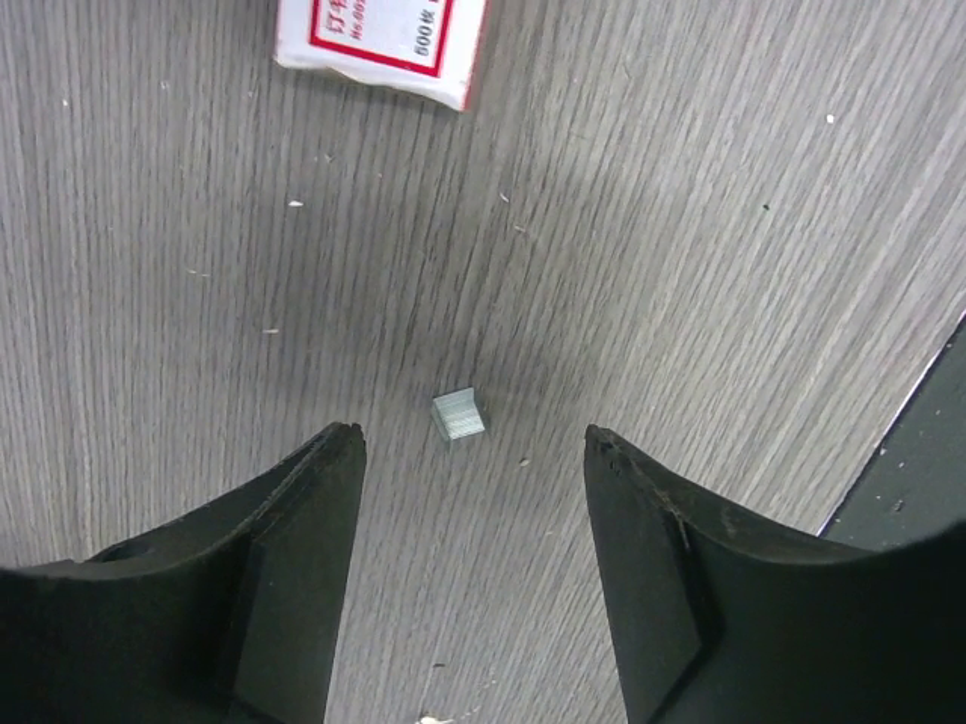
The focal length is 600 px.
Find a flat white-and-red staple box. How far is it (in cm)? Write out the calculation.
Pixel: (385, 46)
Edges: (276, 39), (476, 56)
Size in the image = √((476 - 276)² + (56 - 39)²) = 201 px
Physical size ≈ 4.0 cm
Depth = focal length × physical size / size in the image = 600 × 4.0 / 201 = 11.9 cm
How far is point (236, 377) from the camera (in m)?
0.162
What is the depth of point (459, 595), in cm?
19.7
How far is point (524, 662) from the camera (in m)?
0.212
